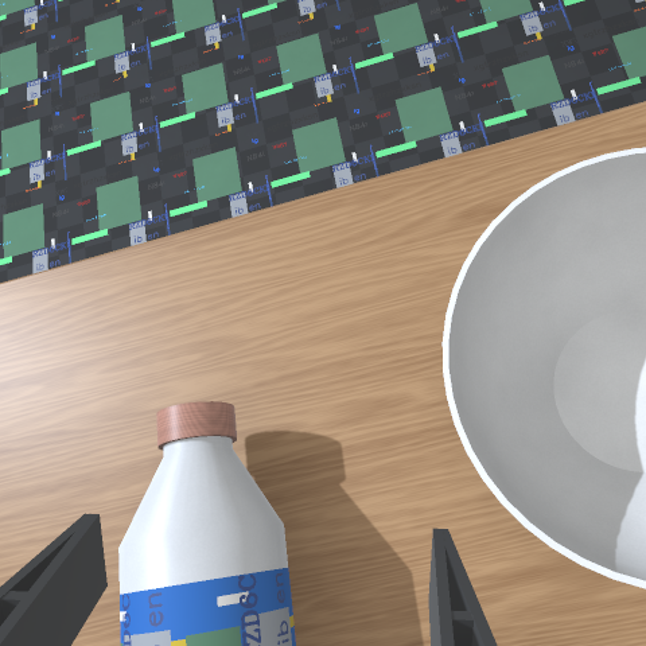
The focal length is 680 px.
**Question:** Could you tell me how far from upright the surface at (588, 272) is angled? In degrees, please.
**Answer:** 43

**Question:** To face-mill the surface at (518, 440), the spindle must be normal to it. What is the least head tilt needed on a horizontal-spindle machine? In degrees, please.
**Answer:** 39

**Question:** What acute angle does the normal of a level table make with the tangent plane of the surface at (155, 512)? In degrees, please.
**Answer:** 58

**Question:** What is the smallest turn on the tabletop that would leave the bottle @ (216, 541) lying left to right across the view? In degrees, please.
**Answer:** 83

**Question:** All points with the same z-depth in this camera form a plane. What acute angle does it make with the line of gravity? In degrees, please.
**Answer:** 67

